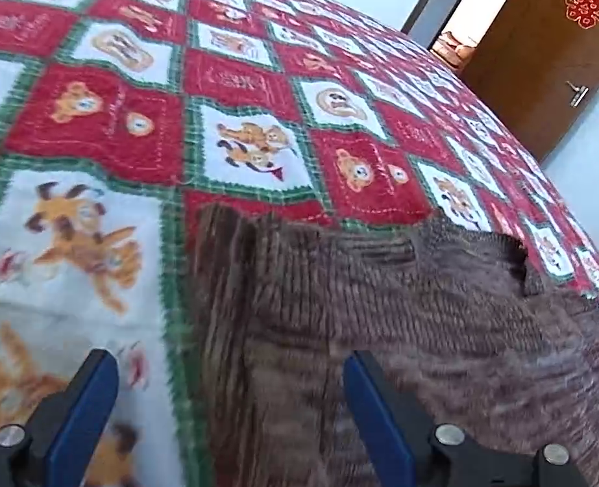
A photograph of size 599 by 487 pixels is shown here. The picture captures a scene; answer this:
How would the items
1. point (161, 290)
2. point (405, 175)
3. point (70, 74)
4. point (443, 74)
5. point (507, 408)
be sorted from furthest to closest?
1. point (443, 74)
2. point (405, 175)
3. point (70, 74)
4. point (507, 408)
5. point (161, 290)

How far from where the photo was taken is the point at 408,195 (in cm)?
27.9

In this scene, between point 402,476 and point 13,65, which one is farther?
point 13,65

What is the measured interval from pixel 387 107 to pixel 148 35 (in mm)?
241

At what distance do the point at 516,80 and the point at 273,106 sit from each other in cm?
259.6

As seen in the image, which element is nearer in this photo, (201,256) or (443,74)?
(201,256)

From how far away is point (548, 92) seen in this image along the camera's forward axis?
1.97 metres

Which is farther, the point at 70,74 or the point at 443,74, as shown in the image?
the point at 443,74

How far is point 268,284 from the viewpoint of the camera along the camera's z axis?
0.14m

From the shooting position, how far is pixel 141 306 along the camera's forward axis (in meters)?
0.13

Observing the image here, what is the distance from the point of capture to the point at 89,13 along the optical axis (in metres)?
0.26

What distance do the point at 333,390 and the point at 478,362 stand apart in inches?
3.77

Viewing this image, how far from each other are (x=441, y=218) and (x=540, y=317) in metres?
0.11

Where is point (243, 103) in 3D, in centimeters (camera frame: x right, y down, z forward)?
(-3.7, -9.8, 26.5)

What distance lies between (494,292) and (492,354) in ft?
0.24

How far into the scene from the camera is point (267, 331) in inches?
5.20

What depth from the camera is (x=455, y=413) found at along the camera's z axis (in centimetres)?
15.5

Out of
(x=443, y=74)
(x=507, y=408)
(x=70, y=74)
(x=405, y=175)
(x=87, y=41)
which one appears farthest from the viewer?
(x=443, y=74)

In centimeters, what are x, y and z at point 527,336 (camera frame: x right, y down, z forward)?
(13.8, 5.2, 20.5)

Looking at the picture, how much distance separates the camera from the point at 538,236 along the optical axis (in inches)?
16.11

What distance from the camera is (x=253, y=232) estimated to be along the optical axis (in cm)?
15.2

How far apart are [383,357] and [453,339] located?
2.15 inches

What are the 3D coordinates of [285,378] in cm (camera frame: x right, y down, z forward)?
(-0.4, 4.3, 12.3)
